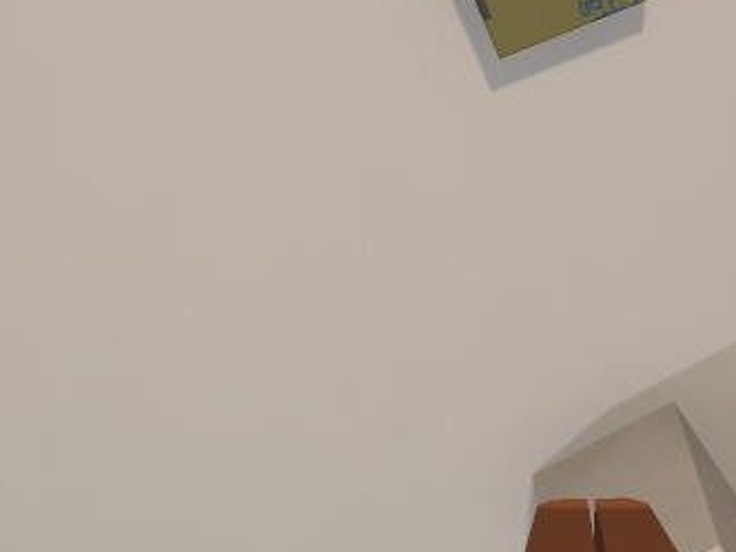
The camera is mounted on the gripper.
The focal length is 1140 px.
- what's the side-to-side gap from the fingers to point (714, 3)
In cm, please.
- right by 7 cm
- what's the side-to-side gap from the fingers to point (655, 218)
In cm, please.
- right by 6 cm
- Along the tool's pointing axis, how far past the tip is point (714, 3) (cm)?
- approx. 31 cm
- Would point (655, 218) remain out ahead of the end effector after it moves 20 cm forward?
- yes
